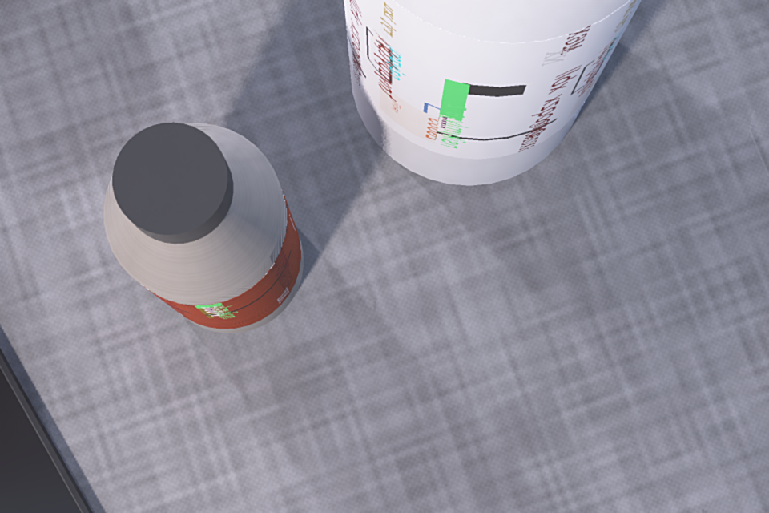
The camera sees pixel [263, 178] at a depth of 0.352 m.
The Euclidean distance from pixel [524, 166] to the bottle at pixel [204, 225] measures 0.160 m.
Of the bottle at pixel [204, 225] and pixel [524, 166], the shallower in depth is the bottle at pixel [204, 225].
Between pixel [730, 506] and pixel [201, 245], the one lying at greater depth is pixel [730, 506].
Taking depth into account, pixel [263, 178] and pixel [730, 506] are 0.209 m apart.
